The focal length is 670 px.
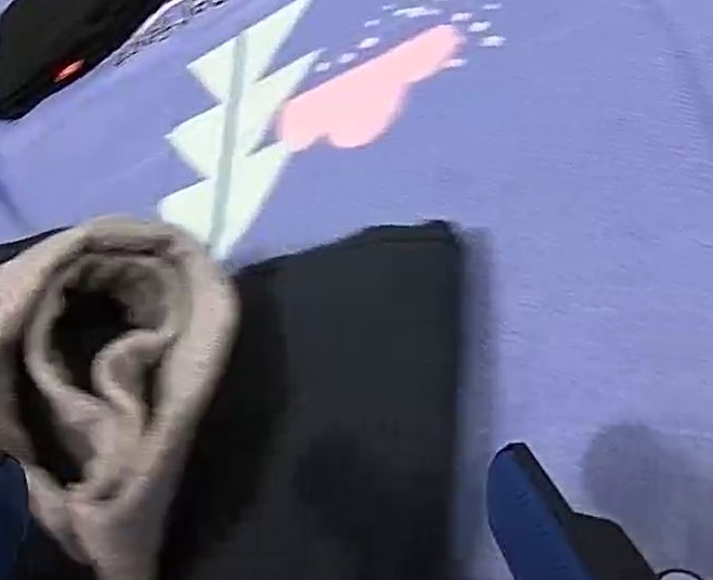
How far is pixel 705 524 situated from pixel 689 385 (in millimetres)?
34

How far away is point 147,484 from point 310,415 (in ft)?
0.151

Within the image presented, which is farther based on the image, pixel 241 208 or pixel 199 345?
pixel 241 208

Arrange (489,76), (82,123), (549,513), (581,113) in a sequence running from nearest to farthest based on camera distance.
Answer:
(549,513) → (581,113) → (489,76) → (82,123)

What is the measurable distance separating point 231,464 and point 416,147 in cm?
13.0

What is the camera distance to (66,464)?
157mm

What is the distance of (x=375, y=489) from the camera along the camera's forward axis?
15.5 centimetres

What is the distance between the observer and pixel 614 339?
162mm

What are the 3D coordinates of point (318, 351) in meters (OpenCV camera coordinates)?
(-0.010, 0.017, 0.181)

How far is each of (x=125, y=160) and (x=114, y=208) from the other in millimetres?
34

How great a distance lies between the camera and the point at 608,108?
0.642ft

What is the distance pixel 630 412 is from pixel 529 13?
158 millimetres

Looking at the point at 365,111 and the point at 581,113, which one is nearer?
the point at 581,113

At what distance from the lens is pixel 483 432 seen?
0.558 ft

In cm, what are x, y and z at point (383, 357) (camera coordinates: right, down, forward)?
(0.7, 1.7, 17.3)

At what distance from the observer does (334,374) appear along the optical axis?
6.92 inches

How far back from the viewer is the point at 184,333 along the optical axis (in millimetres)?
170

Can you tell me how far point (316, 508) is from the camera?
158 millimetres

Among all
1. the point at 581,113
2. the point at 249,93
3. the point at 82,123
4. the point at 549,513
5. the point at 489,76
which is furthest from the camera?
the point at 82,123

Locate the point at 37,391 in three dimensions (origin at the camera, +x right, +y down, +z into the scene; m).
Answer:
(-0.082, 0.027, 0.157)

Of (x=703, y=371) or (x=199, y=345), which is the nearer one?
(x=703, y=371)

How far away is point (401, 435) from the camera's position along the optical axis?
0.160 meters
